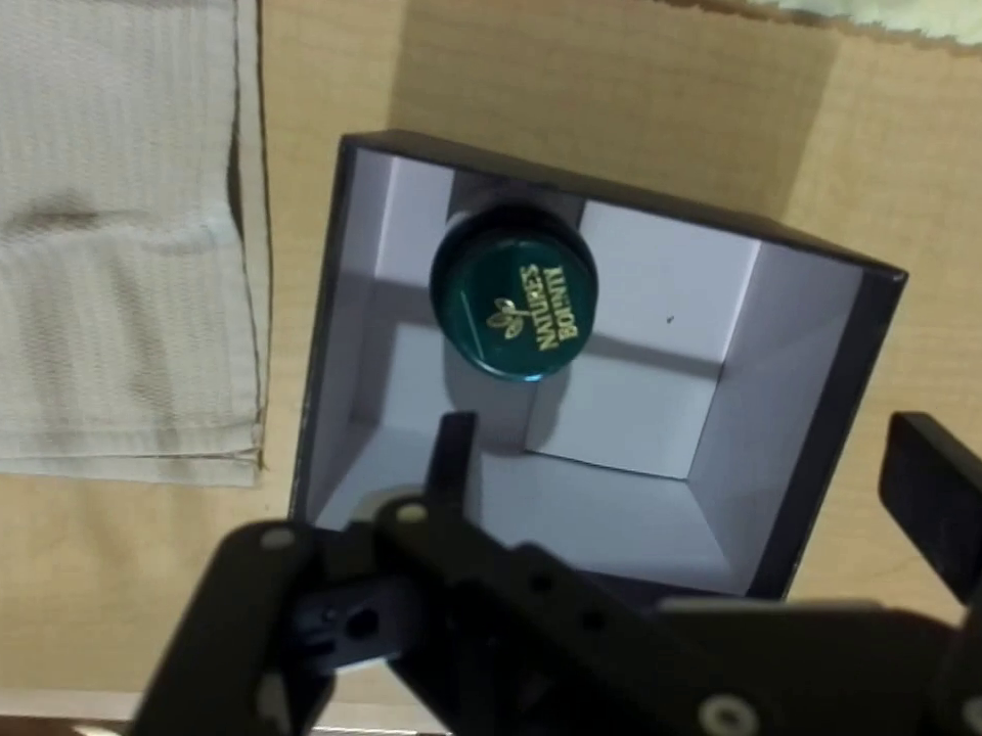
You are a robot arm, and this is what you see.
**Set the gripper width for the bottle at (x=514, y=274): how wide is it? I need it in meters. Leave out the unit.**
0.047

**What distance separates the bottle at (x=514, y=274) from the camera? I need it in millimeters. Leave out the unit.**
191

